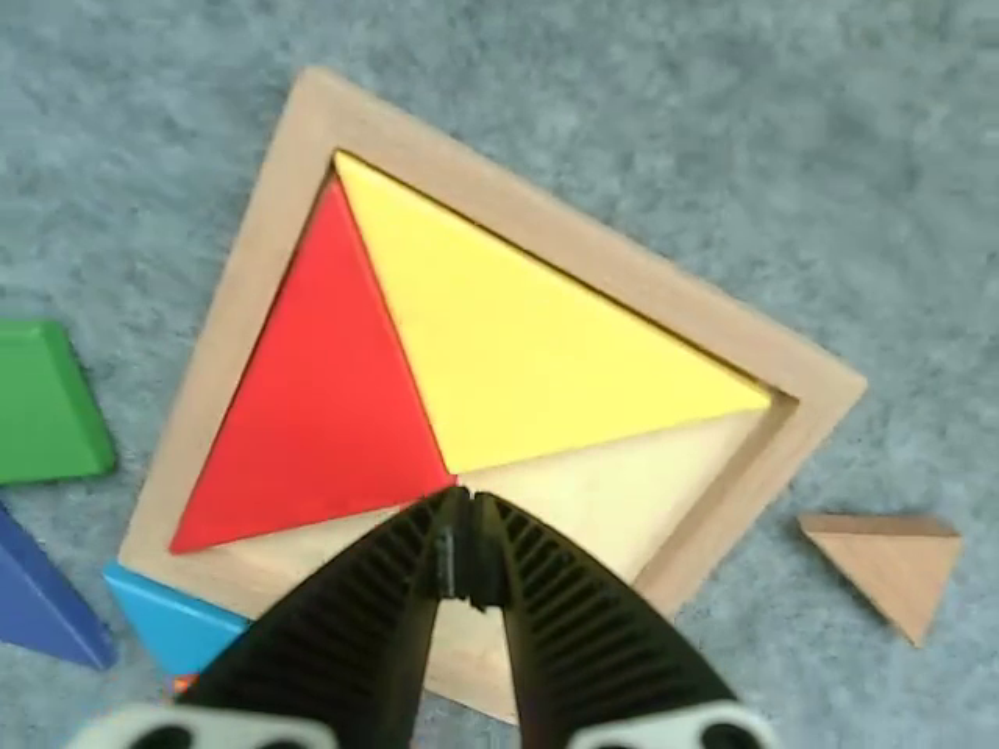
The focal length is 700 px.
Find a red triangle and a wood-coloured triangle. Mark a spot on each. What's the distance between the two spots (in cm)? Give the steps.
Red triangle: at (322, 400), depth: about 14.3 cm
Wood-coloured triangle: at (888, 565), depth: about 15.7 cm
Difference in the image plane: about 12.8 cm
Depth difference = 15.7 - 14.3 = 1.4 cm
Total distance = sqrt(difference in the image plane^2 + depth difference^2) = sqrt(12.8^2 + 1.4^2) = 12.9 cm
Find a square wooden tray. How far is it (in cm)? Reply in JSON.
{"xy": [236, 319], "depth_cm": 13.5}
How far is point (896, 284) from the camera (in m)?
0.14
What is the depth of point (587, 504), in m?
0.16
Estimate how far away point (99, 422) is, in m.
0.15
